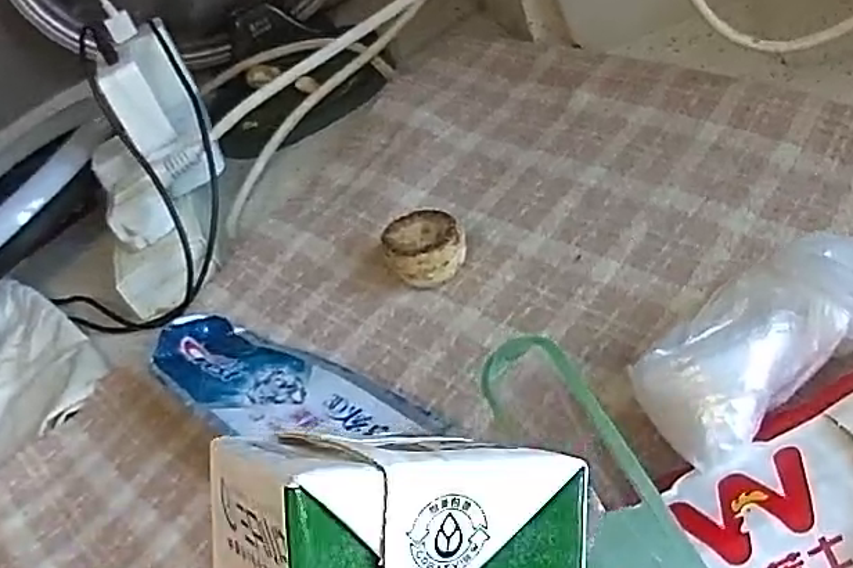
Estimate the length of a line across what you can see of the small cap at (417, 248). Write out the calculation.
Actual size ~ 3.6 cm
Edges: (380, 248), (465, 248)
Size in the image = 465 - 380 = 85 px
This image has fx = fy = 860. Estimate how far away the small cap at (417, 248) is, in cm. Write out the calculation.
Depth = focal length * actual size / size in the image = 860 * 3.6 / 85 = 36.4 cm
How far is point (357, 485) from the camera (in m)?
0.098
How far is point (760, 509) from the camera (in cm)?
21.3
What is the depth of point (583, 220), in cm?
35.7
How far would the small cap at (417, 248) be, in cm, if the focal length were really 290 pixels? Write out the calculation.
Depth = focal length * actual size / size in the image = 290 * 3.6 / 85 = 12.3 cm
